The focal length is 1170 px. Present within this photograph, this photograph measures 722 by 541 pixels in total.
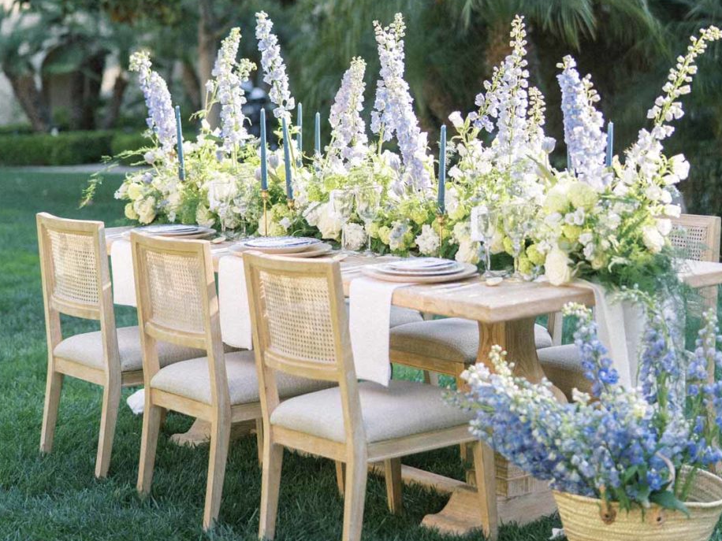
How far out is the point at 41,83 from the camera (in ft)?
101

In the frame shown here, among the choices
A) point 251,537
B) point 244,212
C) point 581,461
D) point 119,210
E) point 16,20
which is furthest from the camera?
point 16,20

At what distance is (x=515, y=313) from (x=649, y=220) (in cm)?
54

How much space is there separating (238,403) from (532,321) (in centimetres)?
102

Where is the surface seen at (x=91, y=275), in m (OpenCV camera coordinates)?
(-1.01, 0.02, 4.37)

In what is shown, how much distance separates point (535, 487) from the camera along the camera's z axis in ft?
13.0

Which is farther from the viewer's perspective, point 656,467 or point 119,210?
point 119,210

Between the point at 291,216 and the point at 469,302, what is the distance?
1.47 meters

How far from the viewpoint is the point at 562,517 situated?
3097 mm

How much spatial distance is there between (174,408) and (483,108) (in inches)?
59.8

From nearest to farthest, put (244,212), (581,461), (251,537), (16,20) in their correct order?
(581,461), (251,537), (244,212), (16,20)

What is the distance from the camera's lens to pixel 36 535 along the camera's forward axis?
12.7 ft

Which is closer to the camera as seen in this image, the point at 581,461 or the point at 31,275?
the point at 581,461

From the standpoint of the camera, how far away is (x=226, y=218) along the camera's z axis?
4724 mm

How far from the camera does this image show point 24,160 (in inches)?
978

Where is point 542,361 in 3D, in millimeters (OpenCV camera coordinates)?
(655, 330, 4213)

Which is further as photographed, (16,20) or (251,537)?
(16,20)

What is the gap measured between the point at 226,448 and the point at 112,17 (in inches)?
352

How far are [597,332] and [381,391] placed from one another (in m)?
0.69

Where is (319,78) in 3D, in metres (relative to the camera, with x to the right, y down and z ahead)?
(-0.39, -1.80, 10.97)

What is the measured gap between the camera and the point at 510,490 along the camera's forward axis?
12.8ft

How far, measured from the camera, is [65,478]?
14.7ft

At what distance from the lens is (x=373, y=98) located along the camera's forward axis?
35.9 feet
